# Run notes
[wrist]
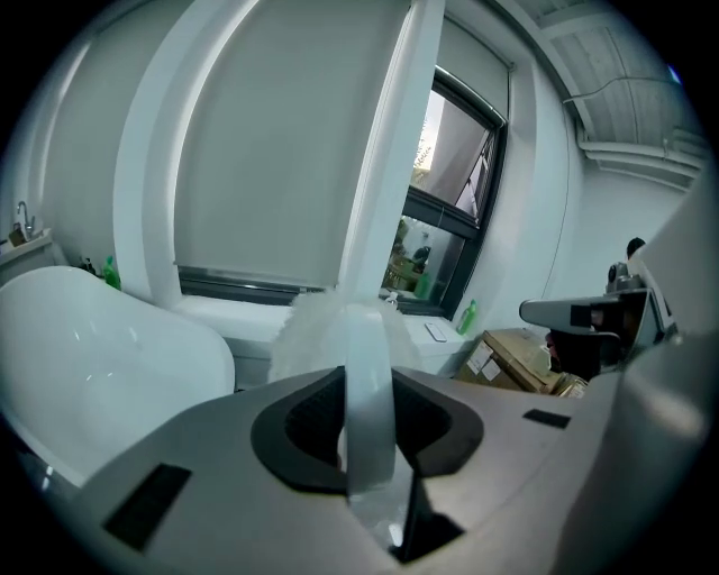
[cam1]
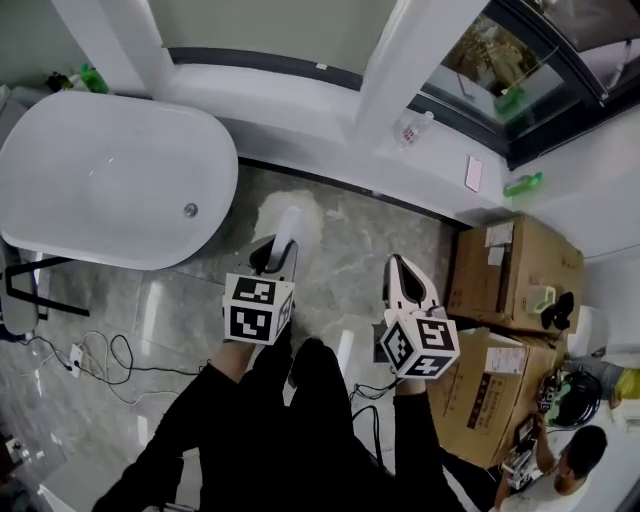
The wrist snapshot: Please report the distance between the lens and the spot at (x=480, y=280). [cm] 90.1 cm
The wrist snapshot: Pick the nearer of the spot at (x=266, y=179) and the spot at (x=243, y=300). The spot at (x=266, y=179)
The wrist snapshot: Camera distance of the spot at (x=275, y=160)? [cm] 49.0 cm
